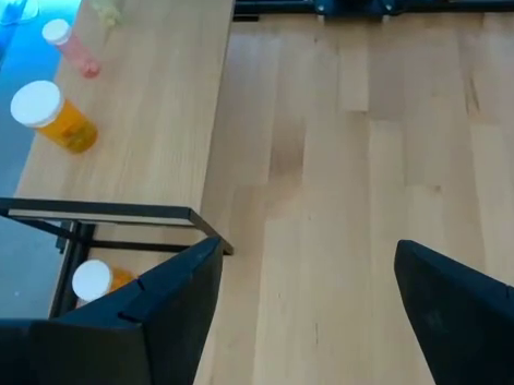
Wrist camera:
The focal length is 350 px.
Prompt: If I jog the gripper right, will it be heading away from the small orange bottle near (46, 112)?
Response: yes

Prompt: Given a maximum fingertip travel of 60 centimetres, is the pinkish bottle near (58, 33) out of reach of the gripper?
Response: no

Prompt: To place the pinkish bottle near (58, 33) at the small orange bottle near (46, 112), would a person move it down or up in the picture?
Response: down

